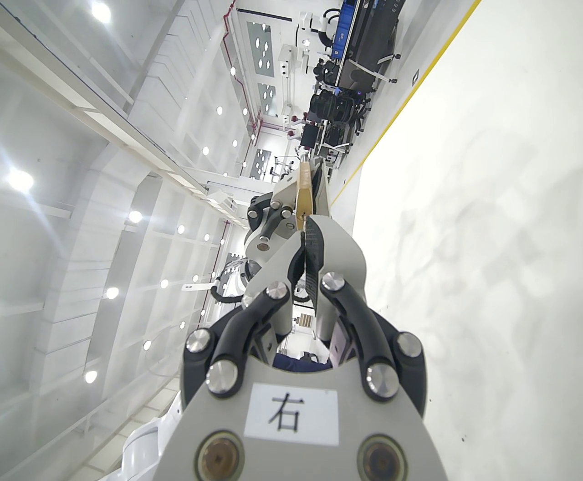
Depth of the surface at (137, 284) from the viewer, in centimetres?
It's about 397.1 centimetres away.
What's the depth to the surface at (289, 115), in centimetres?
Looks like 614.7 centimetres.
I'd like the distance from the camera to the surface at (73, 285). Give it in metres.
It's roughly 2.800 metres from the lens.
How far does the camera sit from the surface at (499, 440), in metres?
About 0.122 metres.
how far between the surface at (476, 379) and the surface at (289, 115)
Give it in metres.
6.877 metres or so.
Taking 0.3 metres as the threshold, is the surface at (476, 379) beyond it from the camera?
no
